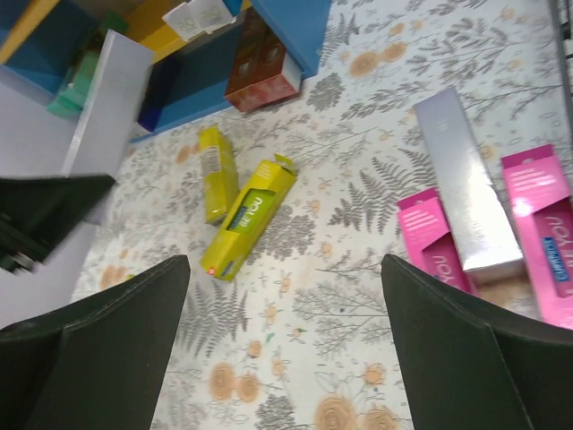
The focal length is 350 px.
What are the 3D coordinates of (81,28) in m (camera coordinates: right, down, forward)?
(-0.423, -0.392, 0.714)

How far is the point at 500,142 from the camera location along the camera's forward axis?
0.313 metres

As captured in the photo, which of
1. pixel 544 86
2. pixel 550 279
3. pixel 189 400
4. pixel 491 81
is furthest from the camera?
pixel 189 400

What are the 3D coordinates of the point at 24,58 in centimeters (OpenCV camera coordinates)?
(-48.1, -29.4, 63.8)

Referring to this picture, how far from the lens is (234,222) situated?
43.9 cm

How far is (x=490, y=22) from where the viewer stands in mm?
365

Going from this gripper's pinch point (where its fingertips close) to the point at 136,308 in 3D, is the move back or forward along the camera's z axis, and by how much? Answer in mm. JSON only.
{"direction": "back", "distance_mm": 50}

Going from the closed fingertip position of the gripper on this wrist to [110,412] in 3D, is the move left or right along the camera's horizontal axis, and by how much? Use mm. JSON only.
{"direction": "left", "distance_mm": 42}

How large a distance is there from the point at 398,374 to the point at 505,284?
4.38 inches

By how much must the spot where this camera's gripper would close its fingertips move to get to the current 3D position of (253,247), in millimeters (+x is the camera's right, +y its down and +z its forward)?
(-40, 17, 296)

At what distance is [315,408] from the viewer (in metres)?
0.321

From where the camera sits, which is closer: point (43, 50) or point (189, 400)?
point (189, 400)

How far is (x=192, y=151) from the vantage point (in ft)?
2.068

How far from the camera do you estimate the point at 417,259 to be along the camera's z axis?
0.284 meters

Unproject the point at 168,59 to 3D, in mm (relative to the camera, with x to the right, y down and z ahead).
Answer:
(-260, -351, 770)

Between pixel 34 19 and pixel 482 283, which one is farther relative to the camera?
pixel 34 19

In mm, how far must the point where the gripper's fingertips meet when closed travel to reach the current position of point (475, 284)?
195

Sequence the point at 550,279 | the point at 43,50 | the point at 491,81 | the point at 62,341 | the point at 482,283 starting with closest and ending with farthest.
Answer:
the point at 62,341
the point at 550,279
the point at 482,283
the point at 491,81
the point at 43,50

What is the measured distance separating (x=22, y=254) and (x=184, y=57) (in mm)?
666

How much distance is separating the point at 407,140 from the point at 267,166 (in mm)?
168

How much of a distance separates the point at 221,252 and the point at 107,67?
0.225 meters

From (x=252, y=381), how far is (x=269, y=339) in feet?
0.151

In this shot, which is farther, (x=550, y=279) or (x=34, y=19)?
(x=34, y=19)

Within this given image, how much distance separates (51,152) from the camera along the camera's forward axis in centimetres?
73.2

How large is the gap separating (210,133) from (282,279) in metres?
0.271

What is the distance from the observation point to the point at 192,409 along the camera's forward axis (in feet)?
1.331

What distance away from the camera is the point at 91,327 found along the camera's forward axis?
3.04 inches
